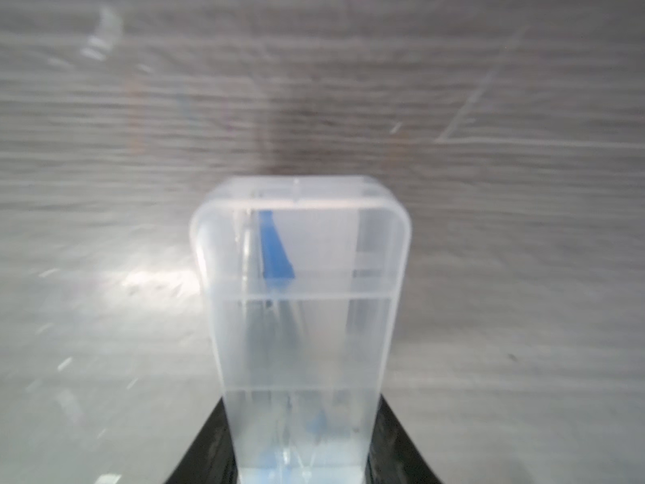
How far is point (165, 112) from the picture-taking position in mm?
74

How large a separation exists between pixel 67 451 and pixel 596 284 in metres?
0.25

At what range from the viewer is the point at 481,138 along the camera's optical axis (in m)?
0.08

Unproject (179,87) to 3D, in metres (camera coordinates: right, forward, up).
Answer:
(-0.039, 0.072, 0.040)

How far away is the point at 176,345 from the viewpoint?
0.11m

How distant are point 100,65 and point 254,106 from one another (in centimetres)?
4.1

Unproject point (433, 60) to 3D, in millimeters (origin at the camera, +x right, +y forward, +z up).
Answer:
(29, 73, 45)

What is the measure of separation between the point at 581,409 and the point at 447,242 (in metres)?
0.11

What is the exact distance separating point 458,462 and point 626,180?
0.14 meters

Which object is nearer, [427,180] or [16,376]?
[427,180]

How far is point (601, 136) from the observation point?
0.08 meters

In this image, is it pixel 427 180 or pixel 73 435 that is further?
pixel 73 435

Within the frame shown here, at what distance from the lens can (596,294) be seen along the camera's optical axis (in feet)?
0.35

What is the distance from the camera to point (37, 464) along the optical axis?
0.14 meters

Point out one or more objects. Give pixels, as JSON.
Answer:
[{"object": "clear case", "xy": [300, 293]}]

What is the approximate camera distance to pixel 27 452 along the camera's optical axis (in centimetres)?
13.1

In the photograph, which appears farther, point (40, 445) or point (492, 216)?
point (40, 445)

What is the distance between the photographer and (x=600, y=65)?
0.251 ft
